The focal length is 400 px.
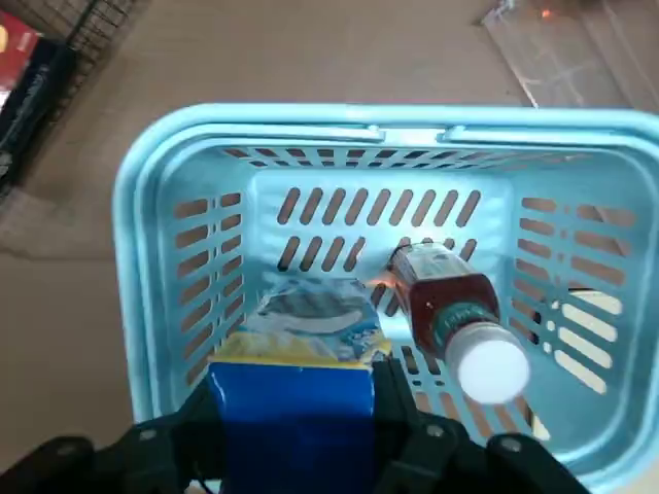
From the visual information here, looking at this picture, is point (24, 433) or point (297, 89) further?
point (24, 433)

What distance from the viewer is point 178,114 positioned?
7.97 inches

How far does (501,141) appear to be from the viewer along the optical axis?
20.9 centimetres

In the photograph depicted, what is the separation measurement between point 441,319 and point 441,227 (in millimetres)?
163

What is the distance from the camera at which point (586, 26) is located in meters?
0.354

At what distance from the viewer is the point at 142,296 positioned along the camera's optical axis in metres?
0.225

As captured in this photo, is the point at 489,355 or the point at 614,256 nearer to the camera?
the point at 489,355

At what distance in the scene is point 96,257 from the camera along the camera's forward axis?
403mm

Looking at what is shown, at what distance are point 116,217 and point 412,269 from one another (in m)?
0.207

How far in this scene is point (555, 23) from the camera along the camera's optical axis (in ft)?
1.162

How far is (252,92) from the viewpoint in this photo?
36.9cm

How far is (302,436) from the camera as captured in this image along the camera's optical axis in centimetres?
11.2

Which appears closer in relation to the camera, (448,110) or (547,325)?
(448,110)

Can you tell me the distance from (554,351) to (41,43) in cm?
47.4

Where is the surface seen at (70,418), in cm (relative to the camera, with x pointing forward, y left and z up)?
(44.0, 29.3, -18.7)

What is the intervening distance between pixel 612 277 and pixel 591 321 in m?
0.061

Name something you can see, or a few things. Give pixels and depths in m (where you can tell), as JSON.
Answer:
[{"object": "shopping basket", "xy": [309, 129], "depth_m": 0.208}, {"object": "Oreo cookies", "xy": [298, 372]}, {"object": "Oriental Leaf bottle", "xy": [454, 319], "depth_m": 0.236}]

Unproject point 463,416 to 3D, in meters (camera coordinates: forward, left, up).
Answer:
(0.302, -0.100, -0.126)
